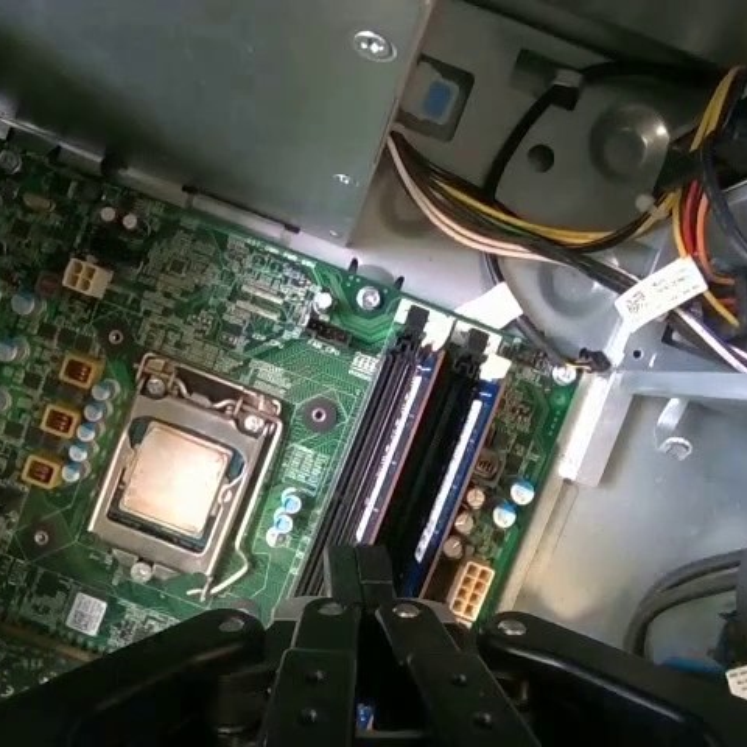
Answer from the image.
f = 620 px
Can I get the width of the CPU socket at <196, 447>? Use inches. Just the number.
2.0
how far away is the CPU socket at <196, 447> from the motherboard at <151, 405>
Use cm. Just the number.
2.1
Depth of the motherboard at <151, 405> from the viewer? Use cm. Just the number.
20.8
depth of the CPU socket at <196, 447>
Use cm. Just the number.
20.8
